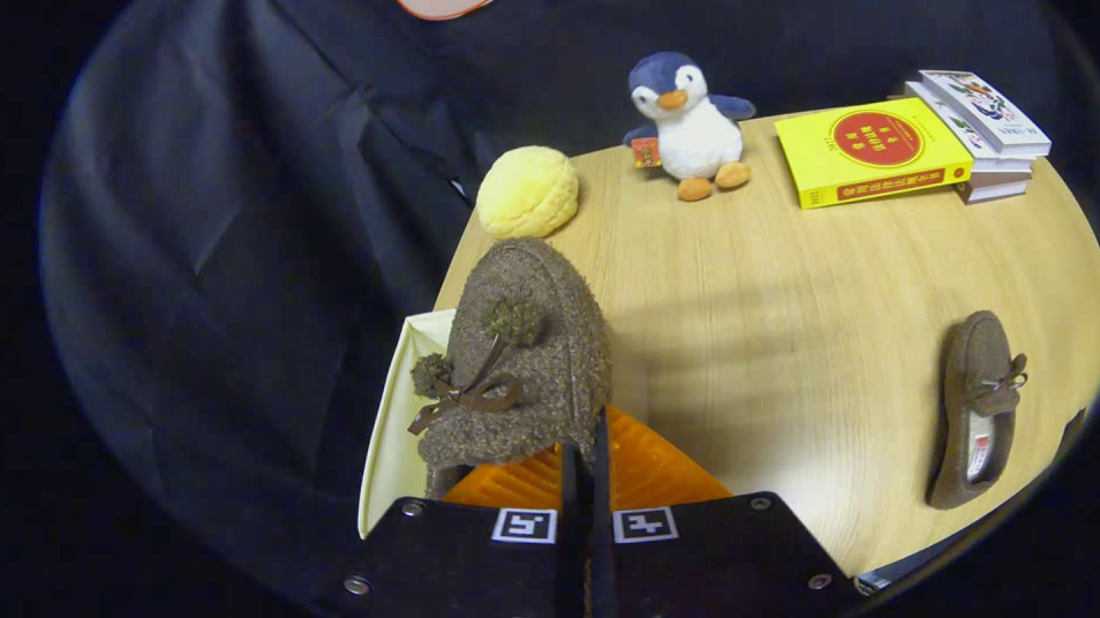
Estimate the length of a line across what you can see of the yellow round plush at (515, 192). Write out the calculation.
Actual size ≈ 14.9 cm
Opposite edges: (477, 196), (578, 188)
Size in the image = √((578 − 477)² + (196 − 188)²) = 101 px
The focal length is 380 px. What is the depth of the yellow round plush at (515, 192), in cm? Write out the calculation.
Distance = focal length × actual size / size in the image = 380 × 14.9 / 101 = 56.1 cm
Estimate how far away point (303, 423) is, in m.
0.56
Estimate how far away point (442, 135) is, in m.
0.88
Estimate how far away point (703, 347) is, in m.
0.38
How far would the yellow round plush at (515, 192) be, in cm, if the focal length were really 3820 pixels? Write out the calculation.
Distance = focal length × actual size / size in the image = 3820 × 14.9 / 101 = 563.5 cm
